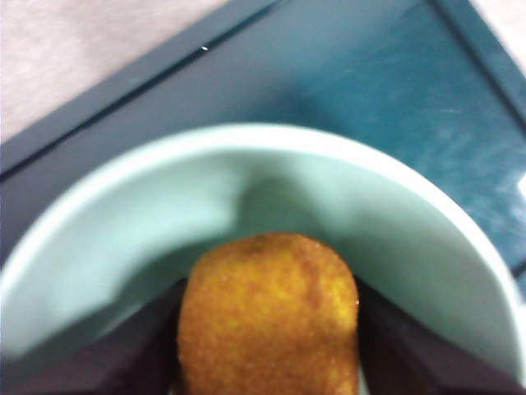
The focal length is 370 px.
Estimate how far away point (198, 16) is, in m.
0.15
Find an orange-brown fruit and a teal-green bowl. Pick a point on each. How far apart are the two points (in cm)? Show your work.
Orange-brown fruit: pixel (267, 304), depth ≈ 8.7 cm
Teal-green bowl: pixel (99, 206), depth ≈ 10.0 cm
Offset across the image ≈ 5.1 cm
Depth offset = 10.0 - 8.7 = 1.3 cm
Distance = √(offset across the image² + depth offset²) = √(5.1² + 1.3²) = 5.3 cm
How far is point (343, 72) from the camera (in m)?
0.15
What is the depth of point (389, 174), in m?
0.10
